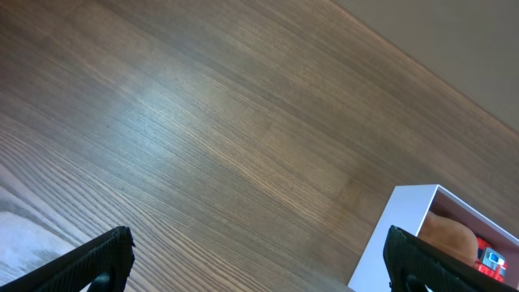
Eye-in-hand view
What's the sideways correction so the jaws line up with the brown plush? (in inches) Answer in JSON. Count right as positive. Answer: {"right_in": 10.7}
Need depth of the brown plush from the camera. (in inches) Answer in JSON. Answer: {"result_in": 15.1}
